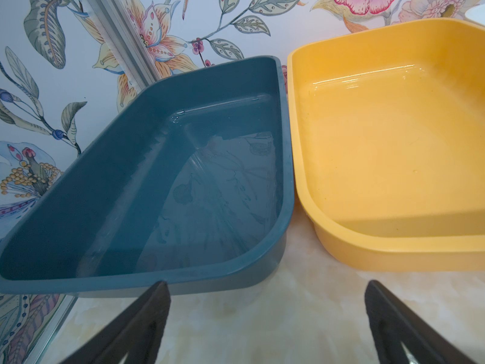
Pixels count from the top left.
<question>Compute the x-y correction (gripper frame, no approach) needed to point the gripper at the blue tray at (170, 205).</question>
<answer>12 centimetres left and 6 centimetres down</answer>
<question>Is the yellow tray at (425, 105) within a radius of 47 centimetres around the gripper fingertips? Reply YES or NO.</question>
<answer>YES</answer>
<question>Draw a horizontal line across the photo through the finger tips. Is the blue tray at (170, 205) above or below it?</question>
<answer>Above</answer>
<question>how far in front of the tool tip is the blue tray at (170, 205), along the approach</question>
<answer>About 15 centimetres</answer>
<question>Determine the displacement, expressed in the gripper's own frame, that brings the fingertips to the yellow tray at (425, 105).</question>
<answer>22 centimetres right, 4 centimetres up and 23 centimetres forward</answer>
